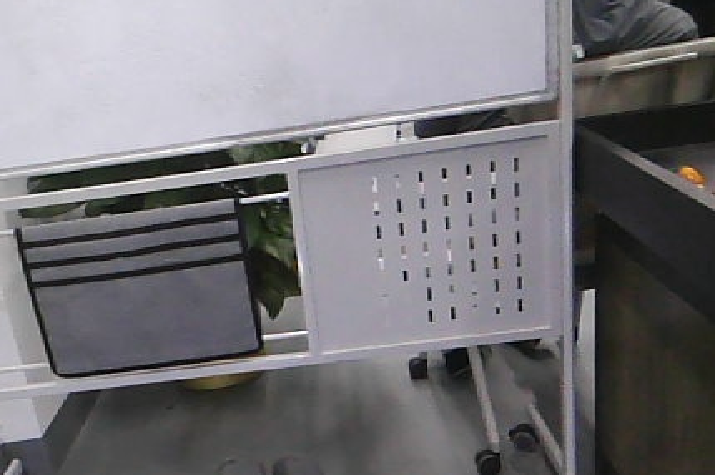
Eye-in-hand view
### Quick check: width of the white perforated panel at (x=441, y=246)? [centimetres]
43.9

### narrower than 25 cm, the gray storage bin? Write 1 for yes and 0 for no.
0

